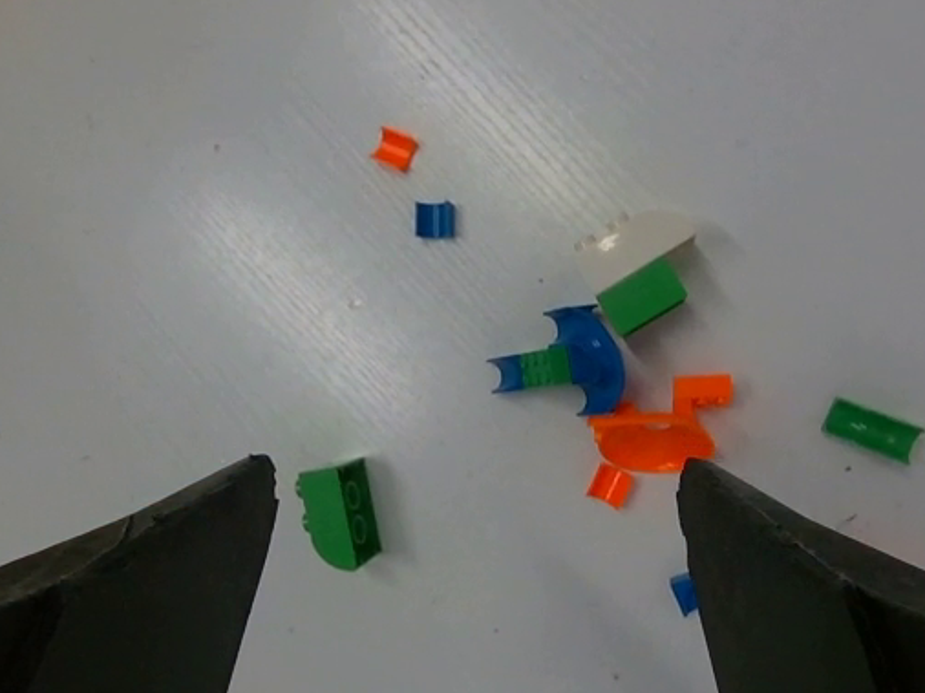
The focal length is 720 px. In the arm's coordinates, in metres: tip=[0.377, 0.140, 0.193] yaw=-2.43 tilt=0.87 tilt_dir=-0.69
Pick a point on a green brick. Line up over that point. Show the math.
Green brick: at (653, 289)
Going straight down, the gripper lands at: (573, 416)
Offset right in the picture ≈ 0.036 m
Offset up in the picture ≈ 0.052 m
Picture right, in the arm's axes = (cos(yaw), sin(yaw)) = (cos(-2.43), sin(-2.43)) = (-0.757, -0.653)
Picture up, in the arm's axes = (-sin(yaw), cos(yaw)) = (0.653, -0.757)
Move = offset right × picture right + offset up × picture up = 0.036 × (-0.757, -0.653) + 0.052 × (0.653, -0.757) = (0.007, -0.063) m
Target = tip + move = (0.377, 0.140) + (0.007, -0.063) = (0.384, 0.077) m
Distance to move = √(0.007² + (-0.063)²) = 0.063 m
Lined up before moving (within 0.02 m)? 0.063 ≥ 0.02, so no
